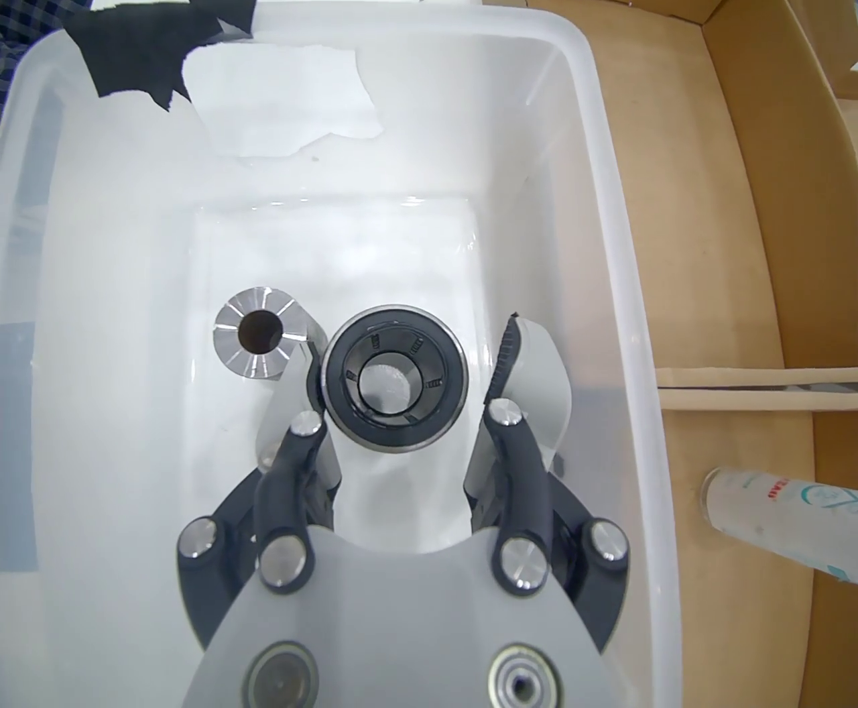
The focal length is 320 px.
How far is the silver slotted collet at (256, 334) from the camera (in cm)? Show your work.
Real size ≈ 3.7 cm
Edge pixels: (227, 367), (291, 297)
Size in the image = √((291 - 227)² + (367 - 297)²) = 95 px
Depth = focal length · real size / size in the image = 320 · 3.7 / 95 = 12.5 cm
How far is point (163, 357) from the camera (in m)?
0.165
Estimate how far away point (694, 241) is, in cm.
20.8
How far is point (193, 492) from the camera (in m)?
0.161
